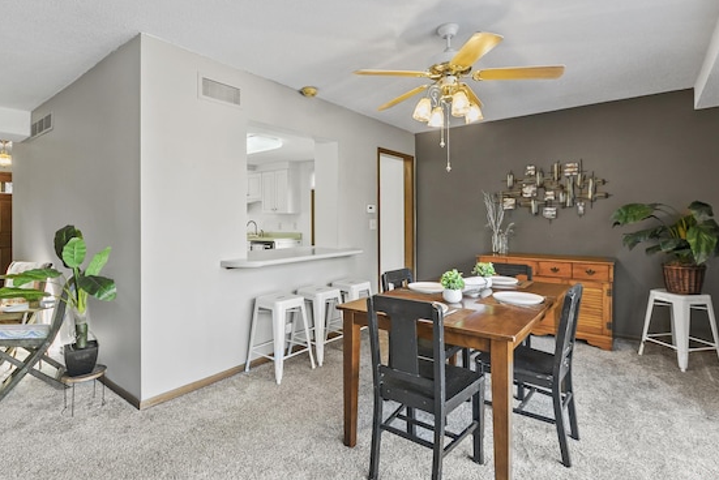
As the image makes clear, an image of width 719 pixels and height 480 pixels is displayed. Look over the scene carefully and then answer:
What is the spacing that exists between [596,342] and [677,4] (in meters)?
2.89

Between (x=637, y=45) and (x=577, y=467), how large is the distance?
9.16 feet

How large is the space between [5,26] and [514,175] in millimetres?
4784

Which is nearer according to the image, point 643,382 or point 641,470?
point 641,470

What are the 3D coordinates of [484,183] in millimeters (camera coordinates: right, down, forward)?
(1551, -711, 5056)

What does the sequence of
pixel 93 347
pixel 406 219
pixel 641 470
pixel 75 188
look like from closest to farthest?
1. pixel 641 470
2. pixel 93 347
3. pixel 75 188
4. pixel 406 219

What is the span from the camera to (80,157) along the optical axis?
10.8ft

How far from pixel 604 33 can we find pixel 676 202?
220cm

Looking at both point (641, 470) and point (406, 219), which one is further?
point (406, 219)

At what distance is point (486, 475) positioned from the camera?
2.03 m

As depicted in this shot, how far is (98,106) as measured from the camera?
10.1 feet

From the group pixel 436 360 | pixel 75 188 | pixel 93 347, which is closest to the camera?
pixel 436 360

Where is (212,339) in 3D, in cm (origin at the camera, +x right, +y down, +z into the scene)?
(-114, 77, 311)

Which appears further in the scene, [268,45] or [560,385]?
[268,45]

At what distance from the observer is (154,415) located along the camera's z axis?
8.53ft

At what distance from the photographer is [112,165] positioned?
9.48ft

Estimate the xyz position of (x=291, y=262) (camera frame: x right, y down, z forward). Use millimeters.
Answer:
(-625, 206, 3684)

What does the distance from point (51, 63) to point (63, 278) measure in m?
1.88

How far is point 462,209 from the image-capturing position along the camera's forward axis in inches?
206

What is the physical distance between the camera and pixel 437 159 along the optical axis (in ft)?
17.8

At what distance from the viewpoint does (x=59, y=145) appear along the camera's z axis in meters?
3.66

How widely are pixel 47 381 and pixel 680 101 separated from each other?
233 inches

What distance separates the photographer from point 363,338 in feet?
13.8
